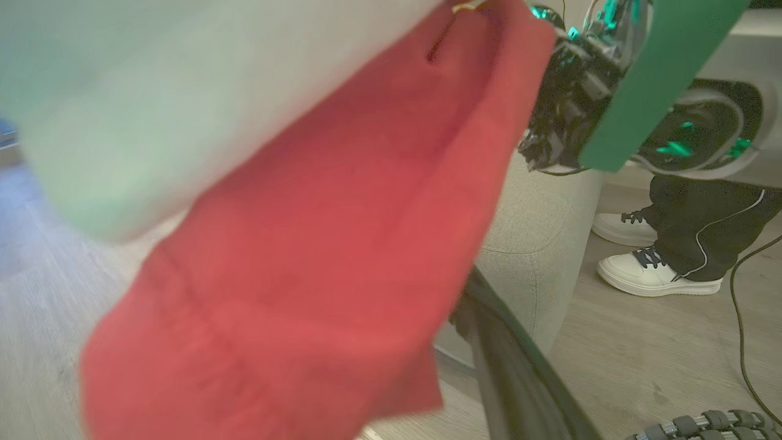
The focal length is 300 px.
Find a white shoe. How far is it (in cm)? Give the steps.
Pixel: (636, 271)
Endpoints: (659, 255), (659, 296)
Size in the image = 296 - 255 = 41 px
Physical size ≈ 9.9 cm
Distance from the camera = focal length · physical size / size in the image = 300 · 9.9 / 41 = 72.4 cm
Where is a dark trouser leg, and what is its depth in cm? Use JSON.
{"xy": [721, 211], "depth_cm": 56.7}
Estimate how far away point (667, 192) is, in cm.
70.4
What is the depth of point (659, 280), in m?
0.693
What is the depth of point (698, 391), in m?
0.517
